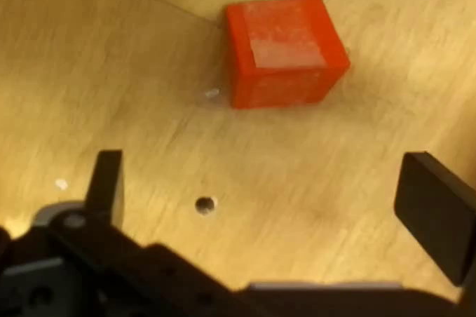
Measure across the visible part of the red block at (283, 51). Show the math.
Actual size ≈ 4.0 cm
Edges: (233, 56), (343, 47)
Apparent size = √((343 − 233)² + (56 − 47)²) = 110 px
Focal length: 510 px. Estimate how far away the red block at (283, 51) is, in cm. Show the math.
Distance from the camera = focal length × actual size ÷ apparent size = 510 × 4.0 ÷ 110 = 18.5 cm
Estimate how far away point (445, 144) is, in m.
0.235
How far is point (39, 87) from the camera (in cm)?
22.8
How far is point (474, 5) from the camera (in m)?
0.216
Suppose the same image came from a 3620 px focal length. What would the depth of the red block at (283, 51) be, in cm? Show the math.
Distance from the camera = focal length × actual size ÷ apparent size = 3620 × 4.0 ÷ 110 = 131.6 cm
